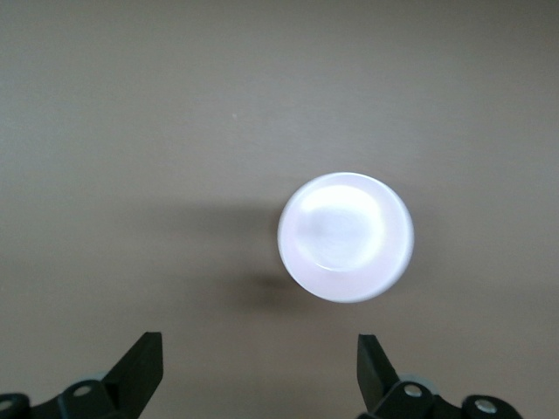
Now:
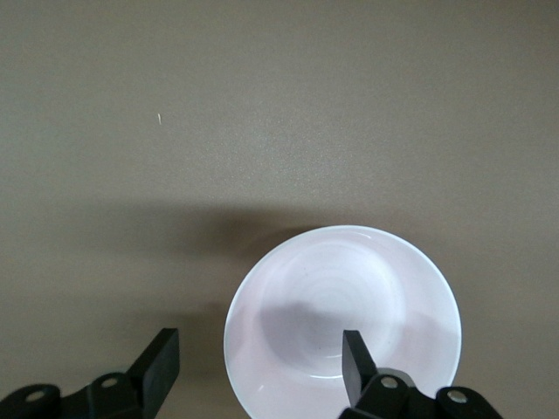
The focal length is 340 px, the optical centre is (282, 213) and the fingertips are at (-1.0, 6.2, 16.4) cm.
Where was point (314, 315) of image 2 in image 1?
[327, 232]
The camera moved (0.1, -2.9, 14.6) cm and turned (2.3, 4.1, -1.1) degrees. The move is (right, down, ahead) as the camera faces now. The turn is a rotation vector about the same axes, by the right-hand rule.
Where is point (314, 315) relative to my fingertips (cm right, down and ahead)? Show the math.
Same point in image 1: (327, 232)
Lens distortion: small
Without the rotation = (327, 232) rotated by (-2.3, -4.1, 1.1) degrees = (302, 246)
Parallax in y = 246 - 315 = -69 px
Pixels from centre = 246 - 213 = 33 px
Depth = (focal length * move down - pixels from centre * move ahead) / parallax = (340 * (-2.9) - 33 * 14.6) / (-69) = (-986 - 481.8) / (-69) = -1467.8 / (-69) = 21.3 cm
Right of the camera = (x - centre x) * depth / focal length = (314 - 282) * 21.3 / 340 = 2.0 cm
Down from the camera = (y - centre y) * depth / focal length = (315 - 213) * 21.3 / 340 = 6.4 cm
Offset = (right, down, depth) - fingertips = (2.0, 6.4, 21.3) - (-1.0, 6.2, 16.4) = (3.0, 0.2, 4.9) cm
Between the fingers? no
